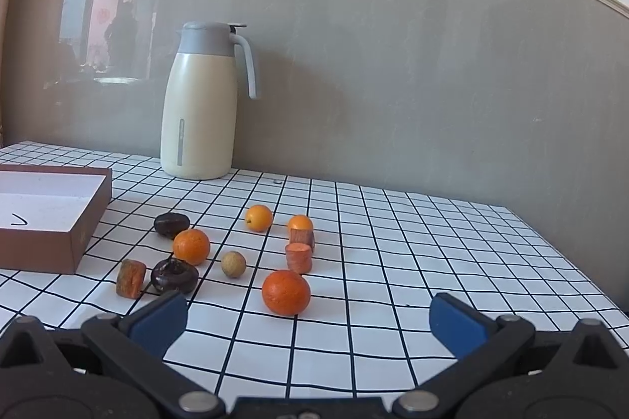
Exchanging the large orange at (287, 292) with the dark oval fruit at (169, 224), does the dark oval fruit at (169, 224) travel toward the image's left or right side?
right
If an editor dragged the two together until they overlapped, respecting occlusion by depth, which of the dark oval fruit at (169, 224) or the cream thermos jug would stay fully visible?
the dark oval fruit
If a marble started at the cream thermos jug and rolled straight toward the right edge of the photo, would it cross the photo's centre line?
yes
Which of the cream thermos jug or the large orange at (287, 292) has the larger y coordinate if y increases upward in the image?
the cream thermos jug
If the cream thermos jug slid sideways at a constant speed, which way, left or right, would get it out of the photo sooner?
left
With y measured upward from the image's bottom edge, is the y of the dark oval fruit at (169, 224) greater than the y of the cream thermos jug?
no
